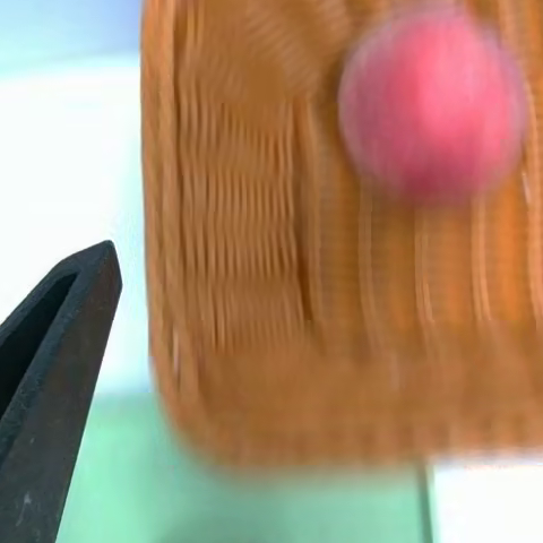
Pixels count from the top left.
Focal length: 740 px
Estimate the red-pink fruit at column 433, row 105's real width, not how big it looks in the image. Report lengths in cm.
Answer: 6.7 cm wide.
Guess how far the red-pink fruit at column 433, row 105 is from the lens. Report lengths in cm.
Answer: 24.6 cm, roughly.
